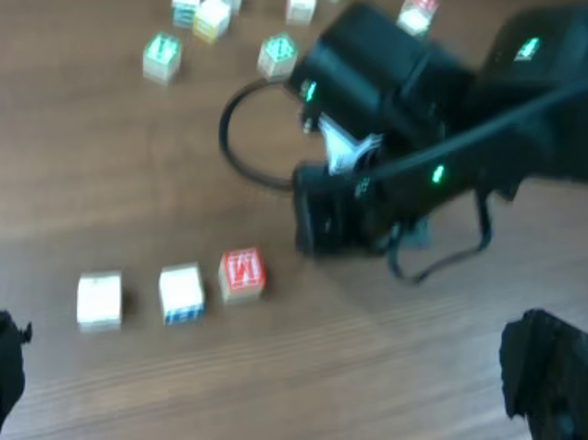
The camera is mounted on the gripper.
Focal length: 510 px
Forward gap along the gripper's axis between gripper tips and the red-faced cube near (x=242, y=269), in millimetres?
259
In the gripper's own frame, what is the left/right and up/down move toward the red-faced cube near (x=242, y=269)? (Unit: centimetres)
left 2.2 / down 18.9
